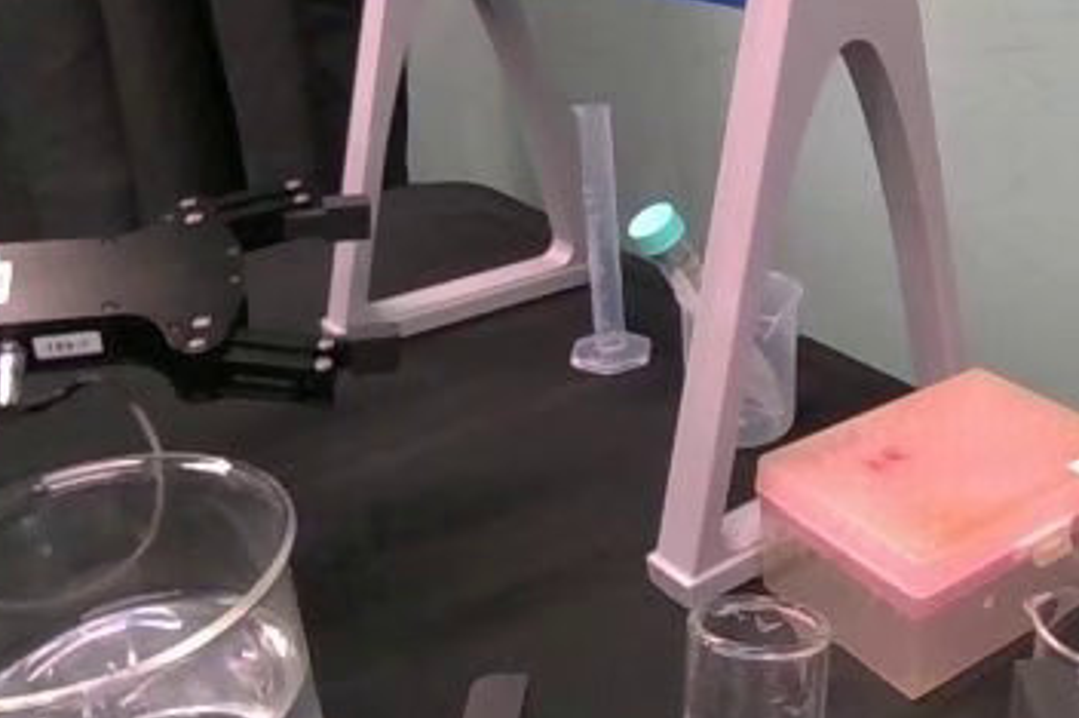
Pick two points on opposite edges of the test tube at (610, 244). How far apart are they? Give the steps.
Real span ≈ 12.6 cm
Edges: (610, 124), (610, 372)
Span in pixels = 372 - 124 = 248 px
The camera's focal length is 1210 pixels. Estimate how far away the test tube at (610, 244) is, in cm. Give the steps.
Distance = focal length · real span / span in pixels = 1210 · 12.6 / 248 = 61.5 cm
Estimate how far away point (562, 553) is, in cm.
47.2
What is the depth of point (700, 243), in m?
1.186
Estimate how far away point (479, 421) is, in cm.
57.0
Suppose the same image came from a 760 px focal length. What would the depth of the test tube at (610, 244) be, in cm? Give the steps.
Distance = focal length · real span / span in pixels = 760 · 12.6 / 248 = 38.6 cm
